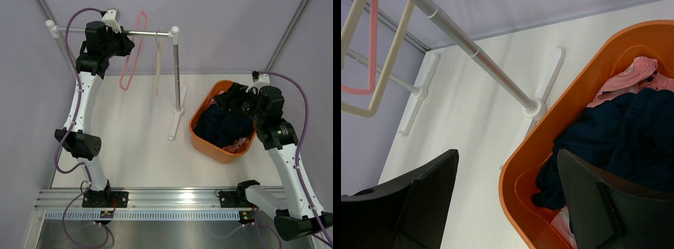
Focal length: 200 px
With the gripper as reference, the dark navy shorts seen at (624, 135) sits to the right.
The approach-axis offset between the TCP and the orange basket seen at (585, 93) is 20.1cm.
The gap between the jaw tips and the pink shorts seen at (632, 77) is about 31.6cm.
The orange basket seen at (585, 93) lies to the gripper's right.
